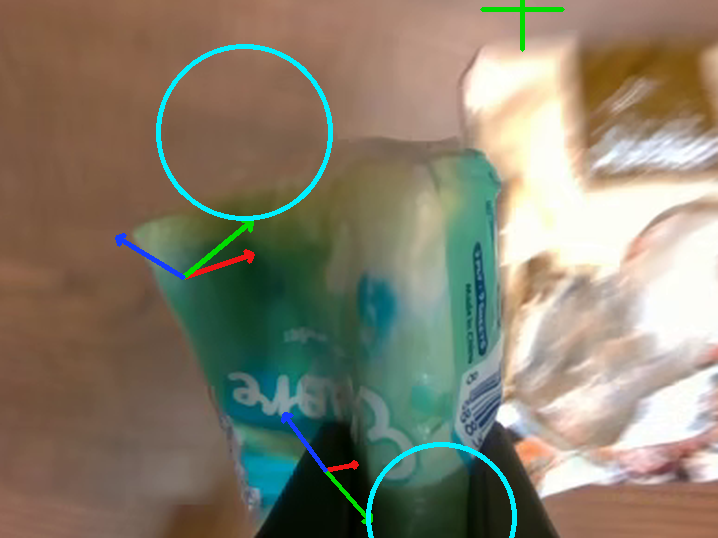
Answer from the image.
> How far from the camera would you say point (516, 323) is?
0.308 meters.
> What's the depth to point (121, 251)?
0.302 meters.
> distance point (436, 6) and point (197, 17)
0.113 meters.
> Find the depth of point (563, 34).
0.285 meters.
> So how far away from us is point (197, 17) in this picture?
0.281 meters.
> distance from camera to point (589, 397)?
0.319 meters.
